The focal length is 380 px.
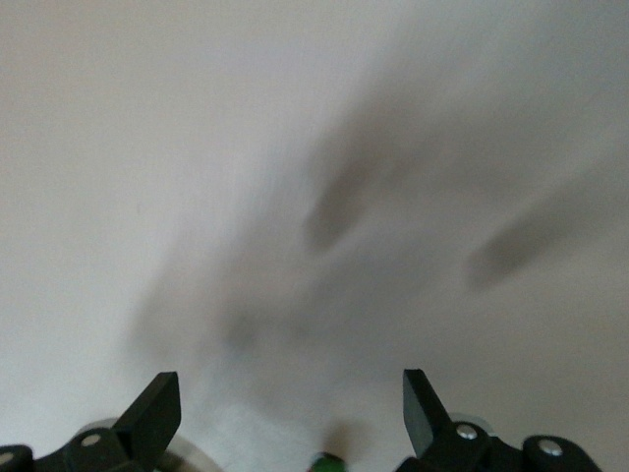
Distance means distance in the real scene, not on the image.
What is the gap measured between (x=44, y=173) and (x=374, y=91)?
20.4cm

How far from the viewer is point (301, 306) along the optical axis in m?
0.212

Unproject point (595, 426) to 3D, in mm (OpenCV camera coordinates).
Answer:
(139, 94, 188)

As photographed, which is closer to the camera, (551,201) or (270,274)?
(551,201)

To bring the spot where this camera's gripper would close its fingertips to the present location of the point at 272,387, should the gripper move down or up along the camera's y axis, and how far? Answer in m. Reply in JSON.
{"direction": "down", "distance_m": 0.039}

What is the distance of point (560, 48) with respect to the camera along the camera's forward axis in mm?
129

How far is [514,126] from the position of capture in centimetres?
14.2

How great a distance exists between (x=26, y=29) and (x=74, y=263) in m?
0.140

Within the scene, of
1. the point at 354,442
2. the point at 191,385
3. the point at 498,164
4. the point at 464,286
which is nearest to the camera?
the point at 498,164

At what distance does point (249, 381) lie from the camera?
10.02 inches

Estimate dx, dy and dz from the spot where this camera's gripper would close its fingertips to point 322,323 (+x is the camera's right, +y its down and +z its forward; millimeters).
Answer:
(14, -12, 48)

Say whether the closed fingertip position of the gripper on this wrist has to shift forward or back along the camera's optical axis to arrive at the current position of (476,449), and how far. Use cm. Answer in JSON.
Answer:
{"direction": "back", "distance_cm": 6.8}

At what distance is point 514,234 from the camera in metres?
0.159

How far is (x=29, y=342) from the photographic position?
32.1cm

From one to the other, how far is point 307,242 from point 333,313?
44 mm

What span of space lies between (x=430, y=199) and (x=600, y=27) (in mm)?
79

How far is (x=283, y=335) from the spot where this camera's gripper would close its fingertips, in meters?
0.063

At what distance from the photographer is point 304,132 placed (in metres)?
0.167

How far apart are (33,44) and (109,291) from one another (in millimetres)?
150

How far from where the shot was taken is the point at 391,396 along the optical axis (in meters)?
0.221

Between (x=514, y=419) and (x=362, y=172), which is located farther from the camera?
(x=514, y=419)

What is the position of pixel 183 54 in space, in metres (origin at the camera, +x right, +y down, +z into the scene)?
(-0.060, -0.082, 0.169)

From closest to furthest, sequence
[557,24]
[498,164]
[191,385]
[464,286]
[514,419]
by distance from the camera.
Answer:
1. [557,24]
2. [498,164]
3. [464,286]
4. [514,419]
5. [191,385]

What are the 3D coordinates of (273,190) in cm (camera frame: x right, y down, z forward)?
(-2.1, -2.3, 18.4)

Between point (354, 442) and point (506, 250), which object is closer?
point (506, 250)

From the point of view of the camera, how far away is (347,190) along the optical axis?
17.3cm
